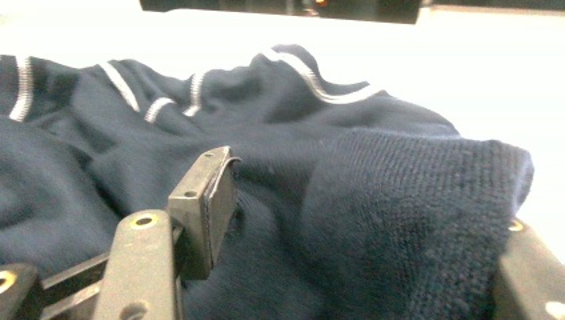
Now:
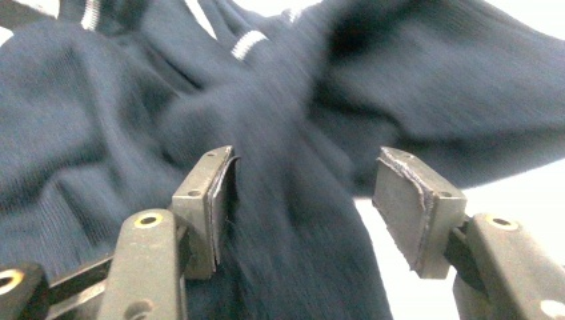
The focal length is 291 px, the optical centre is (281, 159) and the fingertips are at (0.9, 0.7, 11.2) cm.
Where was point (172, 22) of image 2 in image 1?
[96, 95]
